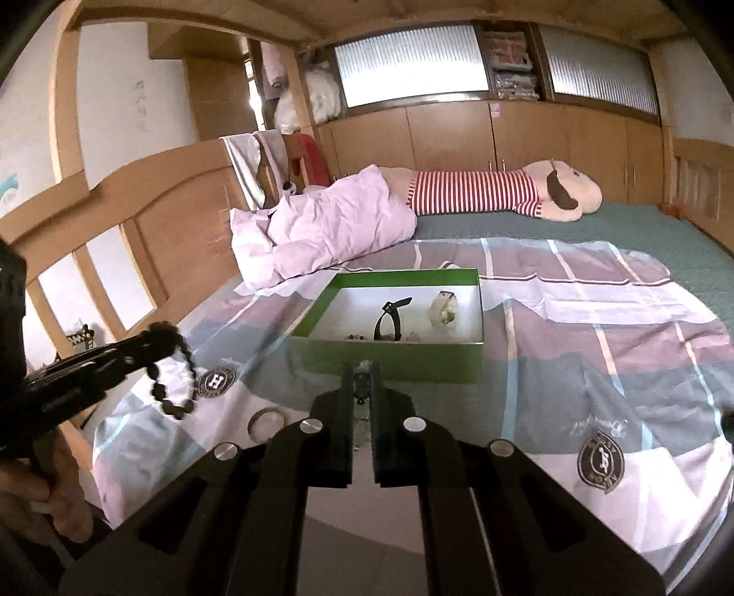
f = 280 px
**Camera distance of the patterned bedspread at <597, 358> in cm? No need to be exact. Don't use digits.**
Thirty-one centimetres

**farther from camera: the striped plush toy at <505, 193> or pixel <539, 320>?**
The striped plush toy at <505, 193>

**Can you tell how far the pink quilt at <330, 229> is from the camera in cm? No need to be exact. Don't use digits.**
Seventy-six centimetres

**Compute the depth of pixel <352, 94> in camera coordinates. In cm, please. No need to be exact. Don't use digits.**
One hundred sixteen centimetres

**Any idea how far the pink quilt at <330, 229> is from the striped plush toy at <505, 193> in cm? No need to be exact. Don't use digits.**
Sixty-nine centimetres

**Pixel <466, 115> is how far from the camera in cm? No need to be exact. Don't use digits.**
One hundred one centimetres

**Measure how far pixel <245, 96> and pixel <539, 320> are from each other. In cm, please. No need to be exact. Don't use digits.**
Three hundred ten centimetres

